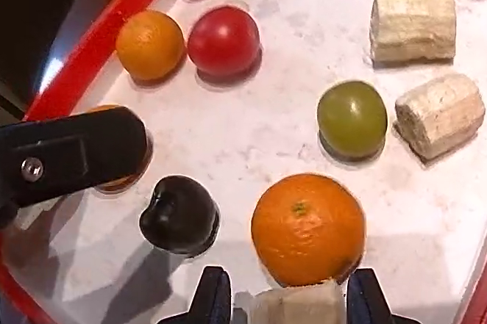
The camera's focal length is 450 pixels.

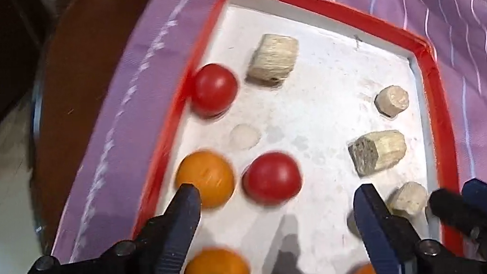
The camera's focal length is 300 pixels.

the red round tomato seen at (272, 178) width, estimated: 1.4 inches
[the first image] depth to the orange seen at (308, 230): 5.1 inches
